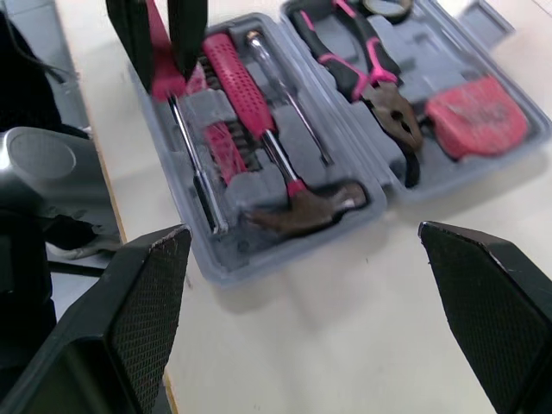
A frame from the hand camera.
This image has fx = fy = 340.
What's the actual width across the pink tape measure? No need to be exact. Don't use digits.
six centimetres

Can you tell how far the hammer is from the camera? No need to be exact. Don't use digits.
twenty-one centimetres

